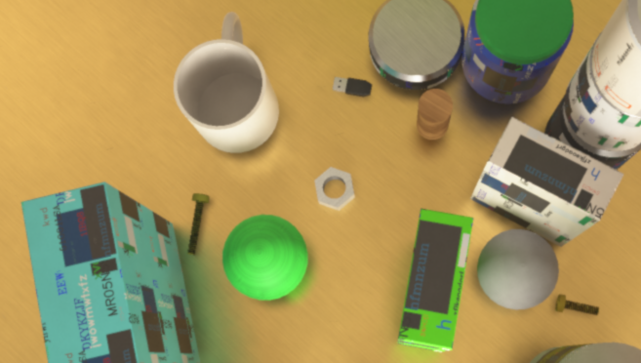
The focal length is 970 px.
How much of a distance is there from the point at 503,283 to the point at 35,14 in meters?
0.502

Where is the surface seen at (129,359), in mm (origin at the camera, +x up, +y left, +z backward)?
(-118, 127, -644)

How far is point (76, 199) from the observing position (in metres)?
0.667

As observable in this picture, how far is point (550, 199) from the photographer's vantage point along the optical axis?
702 mm

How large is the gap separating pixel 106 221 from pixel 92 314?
0.063 metres

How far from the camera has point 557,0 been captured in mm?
754

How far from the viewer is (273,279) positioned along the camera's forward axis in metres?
0.793

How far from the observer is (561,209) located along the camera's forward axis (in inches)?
28.04

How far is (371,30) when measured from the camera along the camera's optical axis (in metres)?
0.857

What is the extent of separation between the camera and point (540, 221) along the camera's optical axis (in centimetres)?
78.9

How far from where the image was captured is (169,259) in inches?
32.33

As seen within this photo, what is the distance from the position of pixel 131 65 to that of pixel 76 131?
0.258 ft

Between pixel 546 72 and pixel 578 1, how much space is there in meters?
0.125

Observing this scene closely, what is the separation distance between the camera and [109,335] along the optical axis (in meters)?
0.648

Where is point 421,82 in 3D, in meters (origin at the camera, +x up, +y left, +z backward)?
(0.087, -0.089, -0.851)

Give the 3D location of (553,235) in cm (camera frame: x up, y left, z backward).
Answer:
(-4.5, -19.5, -81.5)
